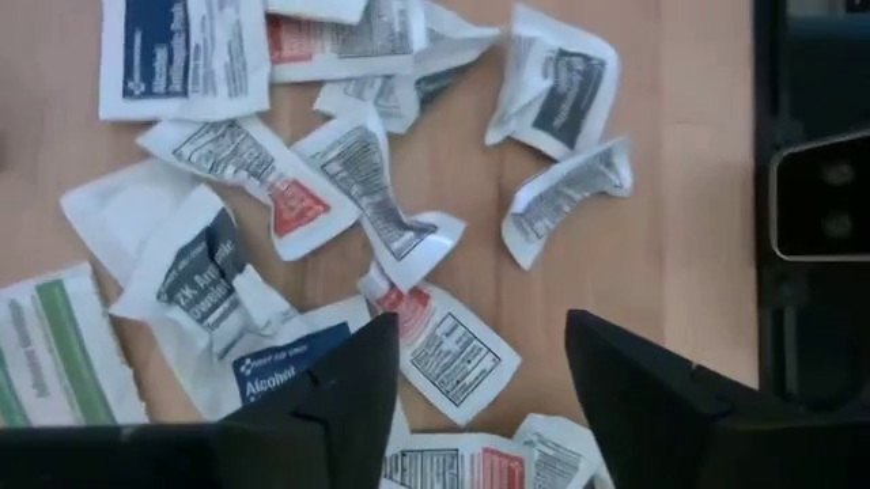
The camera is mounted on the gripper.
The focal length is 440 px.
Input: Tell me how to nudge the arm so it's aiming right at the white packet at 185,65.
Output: 8.9cm left / 6.2cm up
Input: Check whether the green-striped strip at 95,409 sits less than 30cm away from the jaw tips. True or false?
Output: true
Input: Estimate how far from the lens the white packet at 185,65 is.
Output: roughly 13.5cm
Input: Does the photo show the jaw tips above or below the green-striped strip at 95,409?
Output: above
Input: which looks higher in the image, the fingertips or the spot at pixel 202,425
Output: the fingertips
